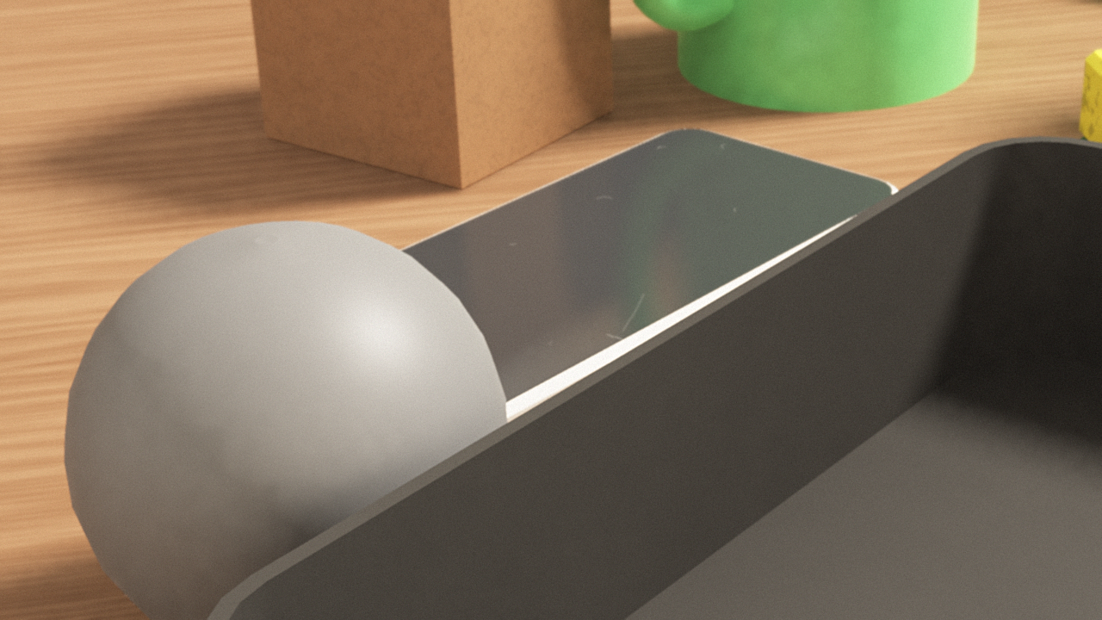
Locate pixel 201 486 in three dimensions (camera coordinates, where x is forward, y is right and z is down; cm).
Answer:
(26.4, -4.7, 2.4)

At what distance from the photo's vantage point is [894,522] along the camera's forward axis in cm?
32.4

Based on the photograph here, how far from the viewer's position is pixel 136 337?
0.896 ft

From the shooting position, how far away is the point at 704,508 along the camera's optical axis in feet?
1.023

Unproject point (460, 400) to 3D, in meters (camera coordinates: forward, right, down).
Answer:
(0.277, -0.013, 0.013)

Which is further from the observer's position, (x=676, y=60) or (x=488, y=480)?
(x=676, y=60)

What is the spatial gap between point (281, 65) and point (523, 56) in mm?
63

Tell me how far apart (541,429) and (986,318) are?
129 millimetres

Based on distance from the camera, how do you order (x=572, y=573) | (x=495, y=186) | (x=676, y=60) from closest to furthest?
1. (x=572, y=573)
2. (x=495, y=186)
3. (x=676, y=60)

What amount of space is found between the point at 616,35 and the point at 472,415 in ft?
1.000

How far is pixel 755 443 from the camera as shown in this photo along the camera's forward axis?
0.319 m

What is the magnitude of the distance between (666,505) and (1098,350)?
109mm

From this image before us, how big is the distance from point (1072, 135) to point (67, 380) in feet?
0.826

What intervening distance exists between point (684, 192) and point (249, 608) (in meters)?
0.223

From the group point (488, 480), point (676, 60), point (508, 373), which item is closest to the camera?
point (488, 480)

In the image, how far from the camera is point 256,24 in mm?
489

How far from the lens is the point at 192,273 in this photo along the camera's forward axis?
10.90 inches

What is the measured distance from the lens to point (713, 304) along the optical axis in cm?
30.1

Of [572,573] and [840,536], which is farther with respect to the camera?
[840,536]

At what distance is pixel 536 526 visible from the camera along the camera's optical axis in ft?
0.912

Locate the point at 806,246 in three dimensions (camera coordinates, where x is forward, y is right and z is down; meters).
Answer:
(0.319, 0.042, -0.010)

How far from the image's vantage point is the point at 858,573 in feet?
1.020
